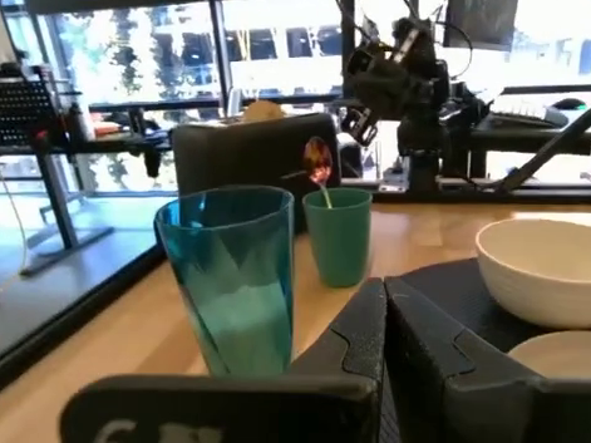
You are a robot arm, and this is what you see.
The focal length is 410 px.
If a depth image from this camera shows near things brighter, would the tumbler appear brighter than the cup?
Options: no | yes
yes
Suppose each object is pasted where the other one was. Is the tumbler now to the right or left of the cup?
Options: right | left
right
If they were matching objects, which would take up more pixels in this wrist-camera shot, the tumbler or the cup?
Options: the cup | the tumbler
the tumbler
